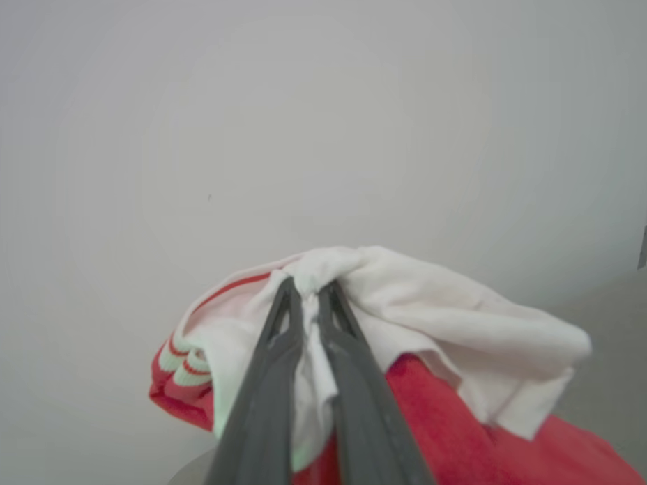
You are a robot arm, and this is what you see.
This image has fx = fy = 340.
**How far away from the viewer does pixel (x=170, y=70) sit?**
38.3 cm

**How far away from the viewer does pixel (x=277, y=105) sit?**
43.0 cm

**How far away from the viewer does pixel (x=277, y=95) sit?**
42.5 cm

**How far away from the viewer does pixel (x=635, y=201) sit?**
63.8 cm

**How far away from the viewer does pixel (x=289, y=139) sit?**
45.2 cm

**How far away from the viewer does pixel (x=210, y=264) sit?**
50.5 cm

**Length of the straight line joining pixel (x=210, y=264) and pixel (x=635, y=201)?**
77.5 cm

**How far back from the lens is pixel (x=183, y=293)?**
51.7 cm

